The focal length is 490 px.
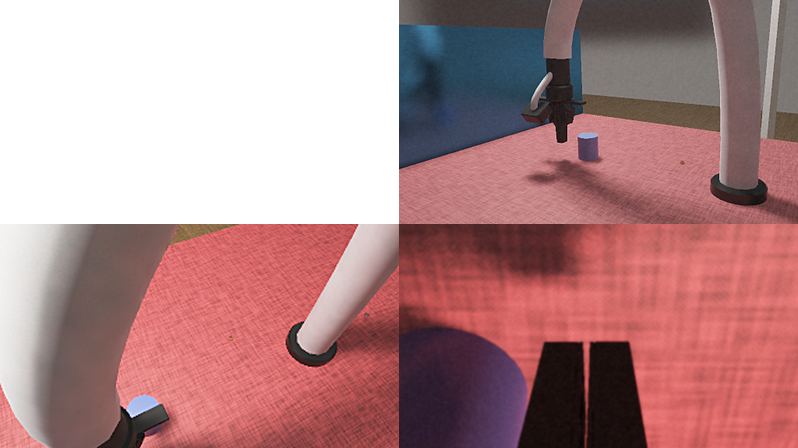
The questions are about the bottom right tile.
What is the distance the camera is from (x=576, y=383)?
7.7 cm

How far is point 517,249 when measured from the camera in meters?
0.121

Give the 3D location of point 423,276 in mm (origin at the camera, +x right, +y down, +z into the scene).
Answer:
(-46, -16, 125)

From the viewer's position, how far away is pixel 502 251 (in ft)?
0.398

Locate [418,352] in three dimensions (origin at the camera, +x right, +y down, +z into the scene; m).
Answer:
(-0.047, 0.004, 0.126)

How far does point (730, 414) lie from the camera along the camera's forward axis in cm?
15.5

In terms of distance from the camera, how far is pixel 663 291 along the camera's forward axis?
128mm

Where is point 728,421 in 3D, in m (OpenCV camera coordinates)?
(0.042, 0.027, 0.157)

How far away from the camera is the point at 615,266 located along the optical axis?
0.124 m

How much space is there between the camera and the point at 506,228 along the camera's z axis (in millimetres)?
118

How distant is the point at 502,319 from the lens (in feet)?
0.438

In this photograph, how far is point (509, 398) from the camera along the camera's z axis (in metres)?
0.131
